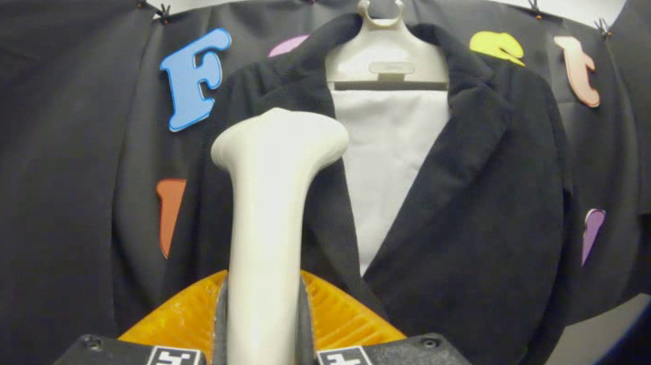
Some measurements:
How do pixel [385, 307] and the garment steamer at [268, 215] compare, which is closer to the camera?
garment steamer at [268, 215]
How much further away from here is the black jacket at [478, 206] than pixel [261, 324], in centimeters? Just the number.
12
Estimate how far from the lens pixel [115, 15] is. Give it in centimeters. Just the number.
60
For this image, determine the depth of pixel [87, 259]. Give it in centimeters. Just the number.
57
How far away does pixel [395, 207] sit from the point where this was shot, in centimeters? Just the number.
24
